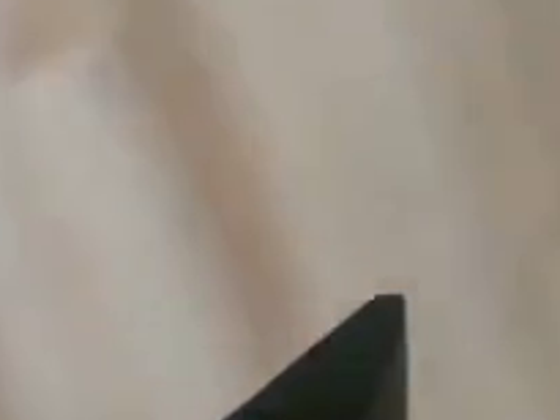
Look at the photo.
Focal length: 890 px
lens-to-spot at pixel (146, 189) distance: 36.1 cm
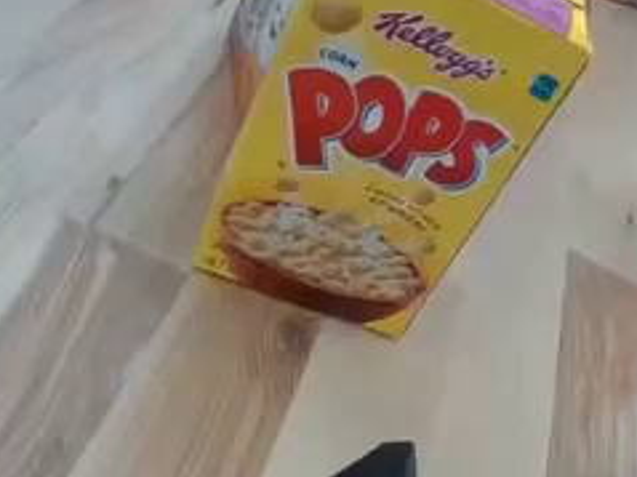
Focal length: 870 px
lens-to-spot at pixel (267, 411) distance: 25.0 cm
